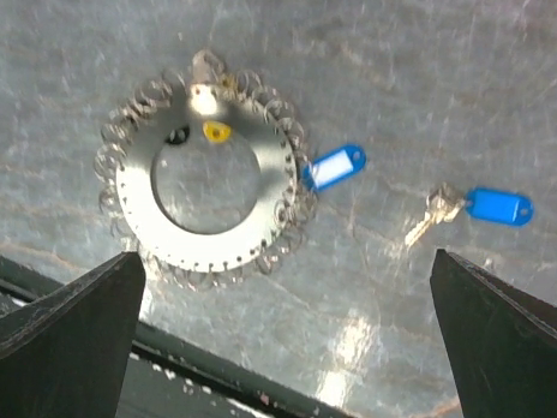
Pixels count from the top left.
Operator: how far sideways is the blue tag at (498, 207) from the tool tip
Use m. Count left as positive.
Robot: -0.150
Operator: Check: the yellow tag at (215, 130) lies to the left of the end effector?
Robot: Yes
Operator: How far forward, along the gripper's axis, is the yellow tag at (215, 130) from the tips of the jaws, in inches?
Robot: 8.3
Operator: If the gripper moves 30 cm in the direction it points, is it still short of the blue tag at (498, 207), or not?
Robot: No
